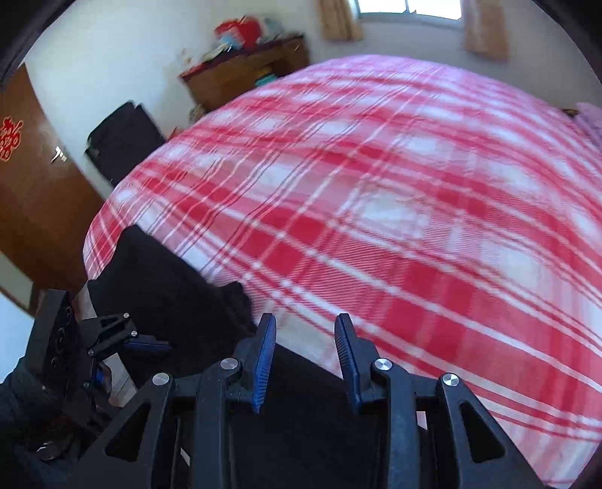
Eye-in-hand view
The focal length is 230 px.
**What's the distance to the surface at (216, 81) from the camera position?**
132.3 cm.

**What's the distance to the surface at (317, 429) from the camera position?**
13.2 cm.

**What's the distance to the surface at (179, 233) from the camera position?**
29.5 cm.

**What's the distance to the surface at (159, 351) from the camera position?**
19.4 cm.

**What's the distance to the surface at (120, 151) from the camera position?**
124.0 cm.

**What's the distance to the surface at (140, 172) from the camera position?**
45.4 cm.

